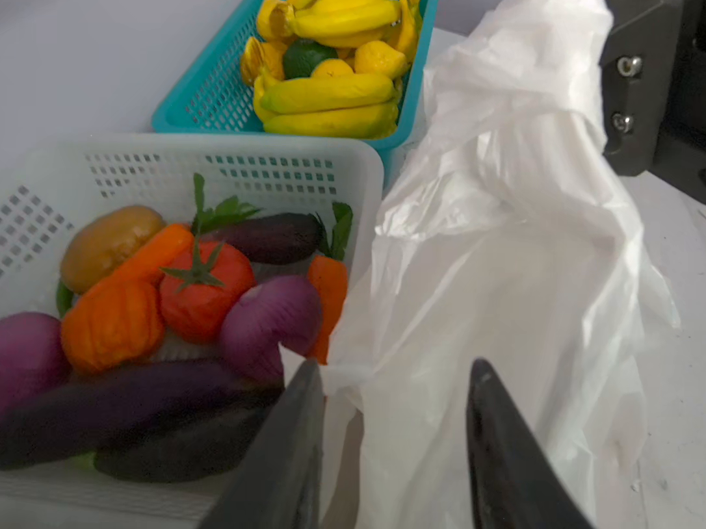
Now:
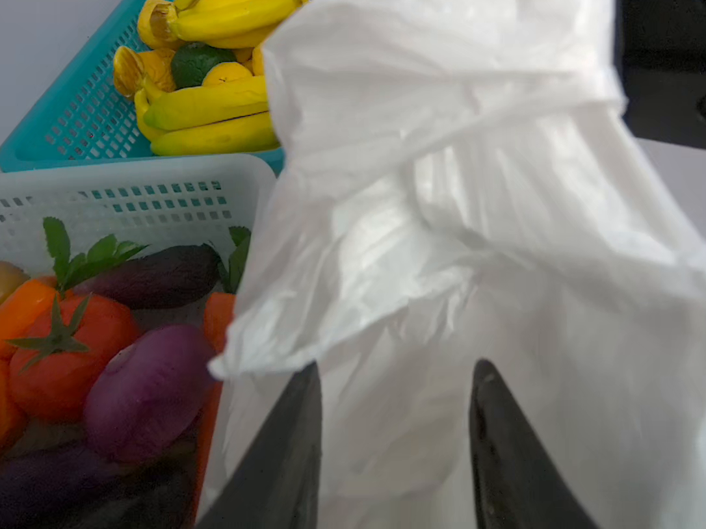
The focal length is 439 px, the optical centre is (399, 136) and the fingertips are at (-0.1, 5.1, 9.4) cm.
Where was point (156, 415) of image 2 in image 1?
[280, 344]
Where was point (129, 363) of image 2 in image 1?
[259, 299]
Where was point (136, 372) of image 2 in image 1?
[266, 306]
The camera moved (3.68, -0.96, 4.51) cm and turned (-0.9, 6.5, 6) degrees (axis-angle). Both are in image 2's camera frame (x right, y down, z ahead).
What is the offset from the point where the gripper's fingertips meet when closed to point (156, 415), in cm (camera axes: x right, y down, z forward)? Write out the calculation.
Same point in image 1: (280, 344)
Lens distortion: small
Corrected for the turn = (280, 344) rotated by (0.9, -6.5, -6) degrees = (249, 357)
Shift in x = 249 − 156 = 93 px
Pixels from centre = 249 − 399 = -150 px
Depth = (focal length × move right − pixels from centre × move ahead) ÷ shift = (439 × 3.68 − (-150) × 4.51) ÷ 93 = (1615.52 − (-676.5)) ÷ 93 = 2292.02 ÷ 93 = 24.6 cm
Right of the camera ≈ -13.6 cm
Down from the camera ≈ 14.6 cm
From the fingertips = (right, down, depth) − fingertips = (-13.6, 14.6, 24.6) − (-0.1, 5.1, 9.4) = (-13.5, 9.5, 15.2) cm
Between the fingers? no
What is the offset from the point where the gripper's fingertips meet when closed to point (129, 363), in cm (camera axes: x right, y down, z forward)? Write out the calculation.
Same point in image 1: (259, 299)
Lens distortion: small
Corrected for the turn = (259, 299) rotated by (0.9, -6.5, -6) degrees = (221, 315)
Shift in x = 221 − 129 = 92 px
Pixels from centre = 221 − 399 = -178 px
Depth = (focal length × move right − pixels from centre × move ahead) ÷ shift = (439 × 3.68 − (-178) × 4.51) ÷ 92 = (1615.52 − (-802.78)) ÷ 92 = 2418.3 ÷ 92 = 26.3 cm
Right of the camera ≈ -16.2 cm
Down from the camera ≈ 12.7 cm
From the fingertips = (right, down, depth) − fingertips = (-16.2, 12.7, 26.3) − (-0.1, 5.1, 9.4) = (-16.1, 7.6, 16.9) cm
Between the fingers? no
